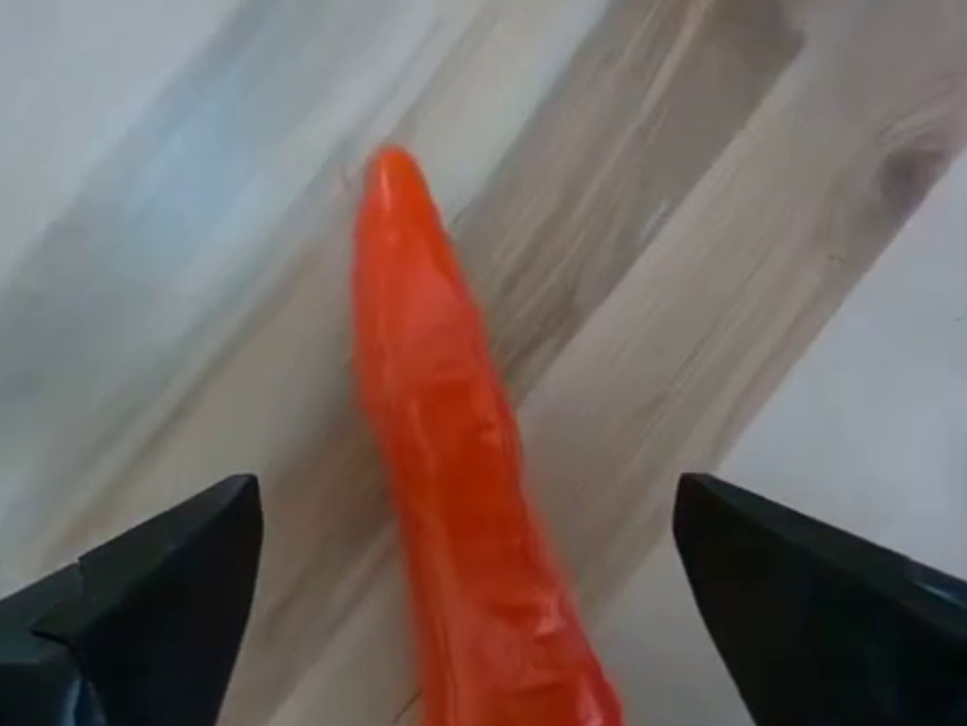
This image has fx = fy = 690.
How far is the orange carrot at pixel (461, 512) in front of your fingers, counting only the gripper's forward direction?
0.009 metres.

Teleop check: in the wrist view, should I jog up or down to line up with the orange carrot at pixel (461, 512), and how far?
Down: 0.005 metres.

